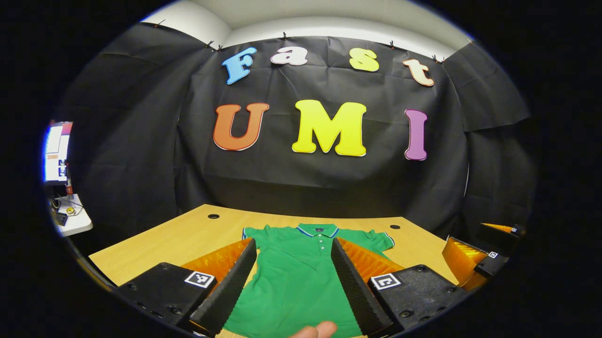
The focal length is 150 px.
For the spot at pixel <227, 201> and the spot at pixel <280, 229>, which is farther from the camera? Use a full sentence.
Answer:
In this photo, of the spot at pixel <227, 201> and the spot at pixel <280, 229>, the more distant one is the spot at pixel <227, 201>.
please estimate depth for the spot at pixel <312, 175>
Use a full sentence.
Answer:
In camera coordinates, the spot at pixel <312, 175> has a depth of 0.660 metres.
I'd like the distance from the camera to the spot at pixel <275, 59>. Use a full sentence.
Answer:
The z-distance from the camera to the spot at pixel <275, 59> is 0.630 metres.
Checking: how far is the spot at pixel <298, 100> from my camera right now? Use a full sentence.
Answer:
The scene depth at the spot at pixel <298, 100> is 0.655 metres.
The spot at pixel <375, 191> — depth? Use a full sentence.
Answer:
The picture puts the spot at pixel <375, 191> at a depth of 0.660 metres.
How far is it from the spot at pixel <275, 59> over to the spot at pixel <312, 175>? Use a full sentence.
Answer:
The distance of the spot at pixel <275, 59> from the spot at pixel <312, 175> is about 0.778 metres.
